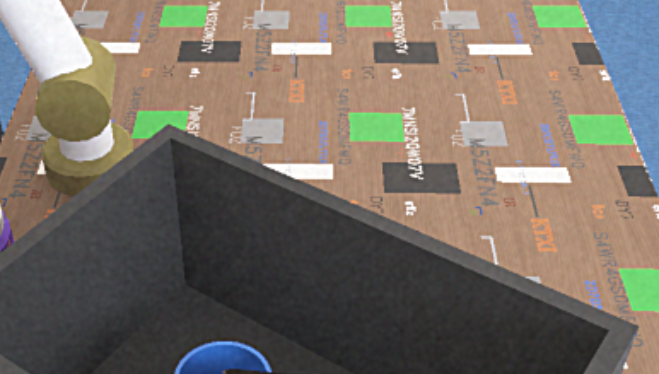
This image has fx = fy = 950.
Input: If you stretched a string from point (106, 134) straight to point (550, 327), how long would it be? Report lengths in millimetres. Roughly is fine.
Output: About 496 mm apart.
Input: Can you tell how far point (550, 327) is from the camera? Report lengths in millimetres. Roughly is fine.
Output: Estimated at 629 mm.
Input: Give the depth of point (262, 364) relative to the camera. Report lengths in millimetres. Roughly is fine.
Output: It's 672 mm away.
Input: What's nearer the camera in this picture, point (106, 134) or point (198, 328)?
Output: Point (198, 328) is closest.
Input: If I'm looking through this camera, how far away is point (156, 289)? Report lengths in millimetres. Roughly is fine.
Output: I'd say 809 mm.
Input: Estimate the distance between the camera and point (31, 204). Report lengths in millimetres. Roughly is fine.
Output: 933 mm.
